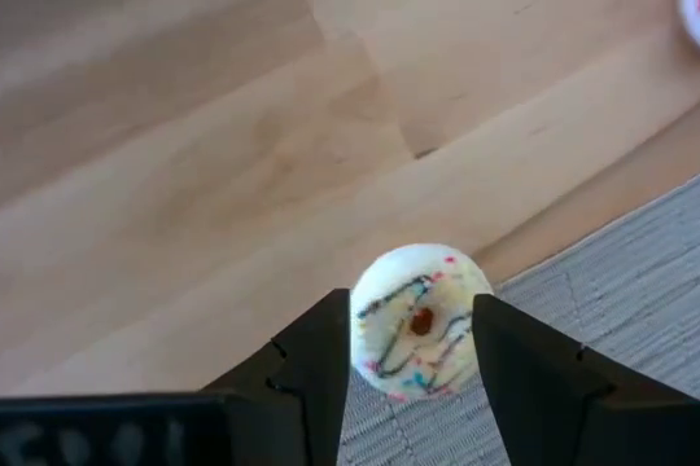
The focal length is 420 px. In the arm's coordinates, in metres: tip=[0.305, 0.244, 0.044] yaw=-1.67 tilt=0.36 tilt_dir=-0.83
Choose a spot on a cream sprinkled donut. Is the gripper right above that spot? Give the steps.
Cream sprinkled donut: pixel (418, 321)
Spot straight below the gripper: (404, 299)
Gap right in the image ≈ 0.005 m
Gap up in the image ≈ -0.008 m
Image right, in the arm's axes = (cos(yaw), sin(yaw)) = (cos(-1.67), sin(-1.67)) = (-0.099, -0.995)
Image up, in the arm's axes = (-sin(yaw), cos(yaw)) = (0.995, -0.099)
Move = gap right · image right + gap up · image up = 0.005 · (-0.099, -0.995) + (-0.008) · (0.995, -0.099) = (-0.008, -0.004) m
Target = tip + move = (0.305, 0.244) + (-0.008, -0.004) = (0.297, 0.240) m
Distance to move = √((-0.008)² + (-0.004)²) = 0.009 m
Lined up (within 0.02 m)? 0.009 < 0.02, so yes
